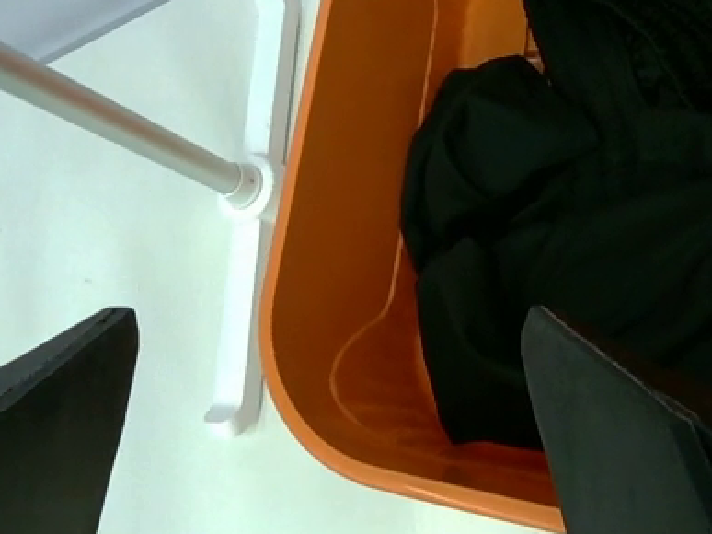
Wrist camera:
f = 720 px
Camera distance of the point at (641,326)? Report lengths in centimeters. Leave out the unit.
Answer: 32
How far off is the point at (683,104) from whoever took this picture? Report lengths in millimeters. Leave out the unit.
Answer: 362
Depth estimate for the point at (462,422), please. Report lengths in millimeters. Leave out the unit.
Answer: 382
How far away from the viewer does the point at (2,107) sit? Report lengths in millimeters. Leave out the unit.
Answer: 795
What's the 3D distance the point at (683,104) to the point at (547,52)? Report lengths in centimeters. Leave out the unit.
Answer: 9
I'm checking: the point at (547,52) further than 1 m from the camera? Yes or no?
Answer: No.
